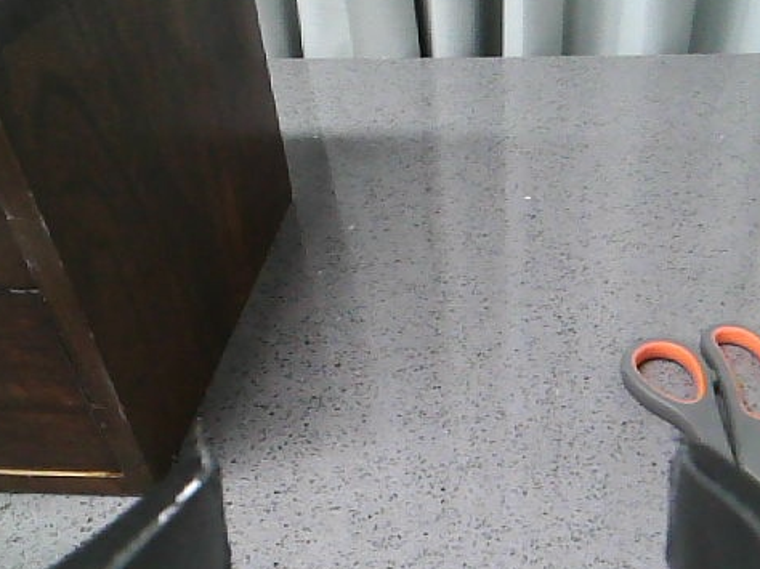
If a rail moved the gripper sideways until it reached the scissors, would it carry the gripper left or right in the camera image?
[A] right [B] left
[A]
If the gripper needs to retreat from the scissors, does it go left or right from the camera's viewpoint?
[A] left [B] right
[A]
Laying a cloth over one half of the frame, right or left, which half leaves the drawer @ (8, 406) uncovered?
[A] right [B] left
[A]
